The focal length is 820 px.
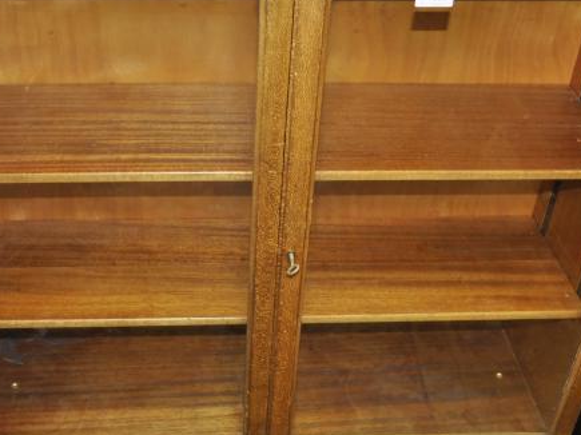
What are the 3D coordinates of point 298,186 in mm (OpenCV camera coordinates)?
(10, -41, 1053)

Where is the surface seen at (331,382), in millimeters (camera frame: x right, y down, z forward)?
(73, 296, 1485)

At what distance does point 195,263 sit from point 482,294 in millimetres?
456

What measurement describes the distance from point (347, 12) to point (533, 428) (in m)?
0.79

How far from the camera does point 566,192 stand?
4.40ft

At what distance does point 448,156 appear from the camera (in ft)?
3.75

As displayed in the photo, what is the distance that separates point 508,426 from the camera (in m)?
1.44

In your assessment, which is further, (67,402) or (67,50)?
(67,402)

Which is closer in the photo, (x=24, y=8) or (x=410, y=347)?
(x=24, y=8)

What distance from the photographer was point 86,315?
1.23 meters

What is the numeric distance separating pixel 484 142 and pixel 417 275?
26 centimetres

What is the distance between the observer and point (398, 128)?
1.18m

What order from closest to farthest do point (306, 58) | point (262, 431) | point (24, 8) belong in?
point (306, 58)
point (24, 8)
point (262, 431)

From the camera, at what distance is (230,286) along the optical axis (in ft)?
4.19

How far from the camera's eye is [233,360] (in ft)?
4.91

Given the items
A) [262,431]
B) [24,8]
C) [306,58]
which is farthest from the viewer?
[262,431]

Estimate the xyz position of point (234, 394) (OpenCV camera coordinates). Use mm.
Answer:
(-99, 310, 1438)

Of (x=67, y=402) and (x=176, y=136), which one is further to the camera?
(x=67, y=402)

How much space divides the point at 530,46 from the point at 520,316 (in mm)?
413

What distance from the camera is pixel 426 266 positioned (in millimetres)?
1349

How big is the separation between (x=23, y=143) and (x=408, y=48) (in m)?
0.58

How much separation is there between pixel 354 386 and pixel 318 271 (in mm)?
280

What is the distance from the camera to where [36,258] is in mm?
1303
